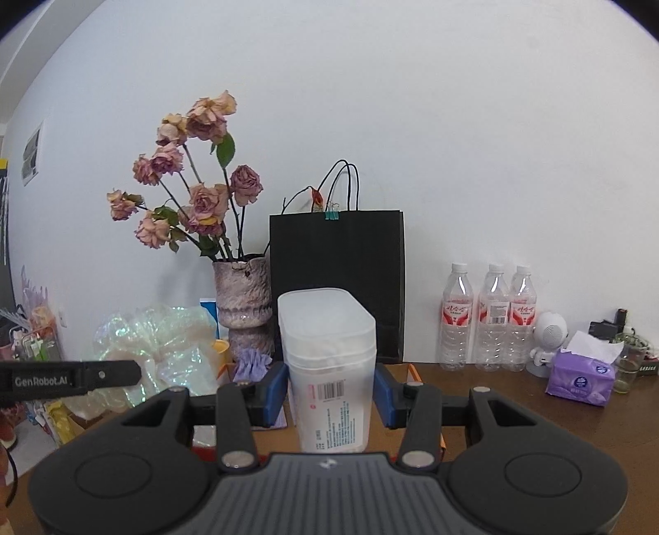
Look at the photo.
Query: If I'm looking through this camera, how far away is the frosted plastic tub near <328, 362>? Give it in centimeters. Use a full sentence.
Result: Measured from the camera, the frosted plastic tub near <328, 362> is 11.8 centimeters away.
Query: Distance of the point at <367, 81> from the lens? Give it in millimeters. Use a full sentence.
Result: The camera is separated from the point at <367, 81> by 556 millimeters.
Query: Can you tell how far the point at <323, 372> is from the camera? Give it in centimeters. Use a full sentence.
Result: The point at <323, 372> appears at a camera distance of 11.9 centimeters.
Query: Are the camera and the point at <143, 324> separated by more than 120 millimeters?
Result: yes
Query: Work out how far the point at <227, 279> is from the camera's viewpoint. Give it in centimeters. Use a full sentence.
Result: The point at <227, 279> appears at a camera distance of 61.9 centimeters.
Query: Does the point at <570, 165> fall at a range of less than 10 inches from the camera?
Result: no
